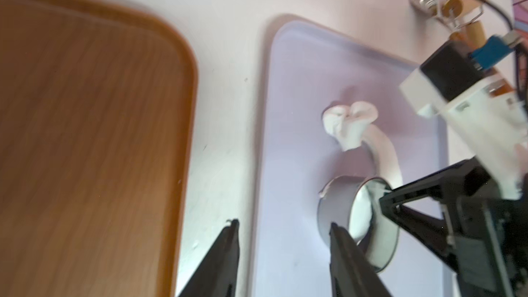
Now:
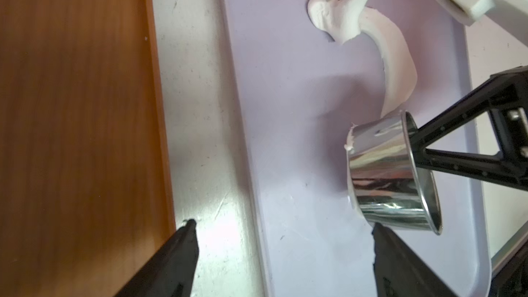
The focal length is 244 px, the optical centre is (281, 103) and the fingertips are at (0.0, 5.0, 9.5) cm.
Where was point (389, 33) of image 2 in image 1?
[384, 147]
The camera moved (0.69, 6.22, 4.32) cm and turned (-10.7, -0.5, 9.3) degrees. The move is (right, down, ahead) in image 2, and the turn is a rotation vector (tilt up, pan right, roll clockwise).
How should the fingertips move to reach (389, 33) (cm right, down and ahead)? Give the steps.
Match in image 1: (384, 147)
Lens distortion: small, but non-square pixels can throw off triangulation
Depth ≈ 21.5 cm
Right of the camera ≈ 9.5 cm
Down from the camera ≈ -5.7 cm
From the fingertips = (right, down, depth) - fingertips = (9.5, -5.7, 21.5) - (0.0, 5.0, 9.5) = (9.5, -10.7, 12.0) cm
Between the fingers? no
